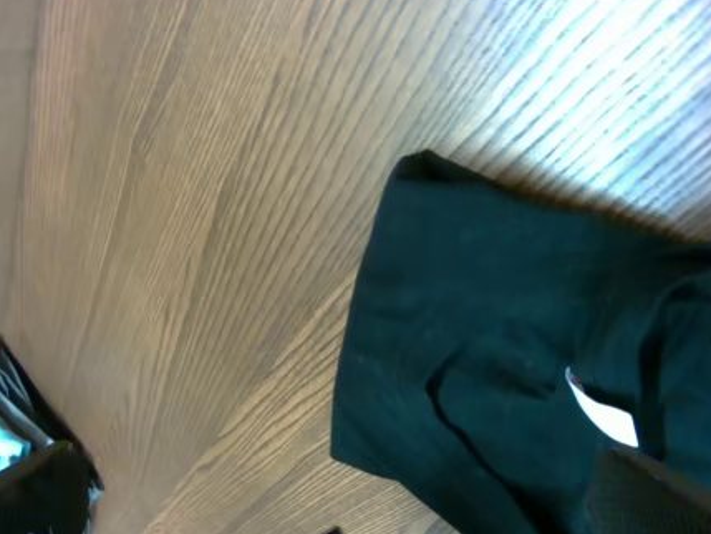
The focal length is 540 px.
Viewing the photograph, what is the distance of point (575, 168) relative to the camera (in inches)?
10.31

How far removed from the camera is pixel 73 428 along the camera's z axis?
2.493ft

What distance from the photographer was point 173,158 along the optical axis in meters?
0.432

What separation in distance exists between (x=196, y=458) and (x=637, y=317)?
1.641ft

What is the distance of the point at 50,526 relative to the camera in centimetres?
8.1

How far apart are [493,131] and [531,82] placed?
0.098 feet

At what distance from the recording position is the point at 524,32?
25.5 cm

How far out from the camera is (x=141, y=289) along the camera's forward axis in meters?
0.526

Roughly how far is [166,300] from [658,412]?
0.414m

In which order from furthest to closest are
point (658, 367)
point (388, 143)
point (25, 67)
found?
point (25, 67) → point (388, 143) → point (658, 367)

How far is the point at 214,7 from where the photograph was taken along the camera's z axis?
0.357 m

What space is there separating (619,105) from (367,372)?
18.7cm

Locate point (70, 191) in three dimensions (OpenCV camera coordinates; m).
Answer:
(-0.294, -0.078, 0.544)

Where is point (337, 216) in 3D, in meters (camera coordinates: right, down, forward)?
(-0.012, -0.033, 0.355)

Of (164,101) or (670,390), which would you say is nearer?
(670,390)

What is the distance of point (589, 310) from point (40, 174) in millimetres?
565

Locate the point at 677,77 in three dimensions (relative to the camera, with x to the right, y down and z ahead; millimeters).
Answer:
(134, -79, 227)

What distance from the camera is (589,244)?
9.56 inches

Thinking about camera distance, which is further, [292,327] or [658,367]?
[292,327]

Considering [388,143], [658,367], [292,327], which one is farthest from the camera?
[292,327]

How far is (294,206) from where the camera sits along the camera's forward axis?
37.3 cm

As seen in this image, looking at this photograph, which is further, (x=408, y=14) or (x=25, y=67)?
(x=25, y=67)

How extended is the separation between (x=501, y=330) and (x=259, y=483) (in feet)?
1.154
